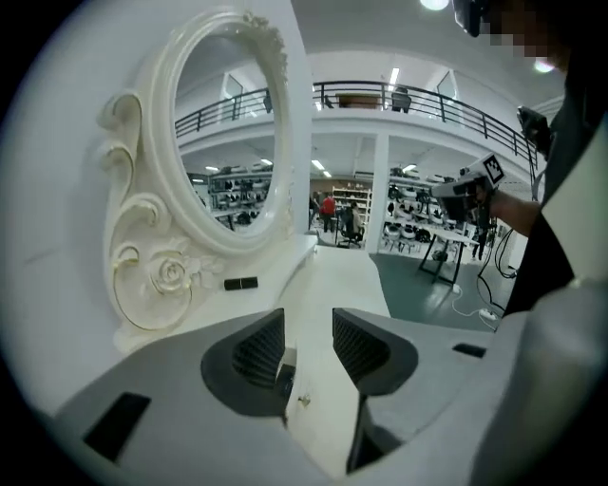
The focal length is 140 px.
- what depth is the spot at (x=216, y=196) at
[a] 2223 mm
[b] 1338 mm
[c] 6137 mm
[d] 3693 mm
- d
- what depth is the spot at (x=410, y=169) at
[a] 5135 mm
[b] 2465 mm
[c] 10699 mm
[d] 22291 mm
- b
- what depth is the spot at (x=320, y=344) at
[a] 554 mm
[b] 1182 mm
[c] 2518 mm
[d] 260 mm
- d
- what depth is the spot at (x=350, y=142) at
[a] 1527 mm
[b] 3043 mm
- b
- what depth is the spot at (x=314, y=252) at
[a] 693 mm
[b] 457 mm
- a
- what depth is the spot at (x=285, y=232) at
[a] 183 mm
[b] 338 mm
[c] 625 mm
- c
- Straight-line distance, the spot at (x=285, y=232) to the spot at (x=186, y=232)?
[a] 98 mm
[b] 450 mm
[c] 210 mm
- b
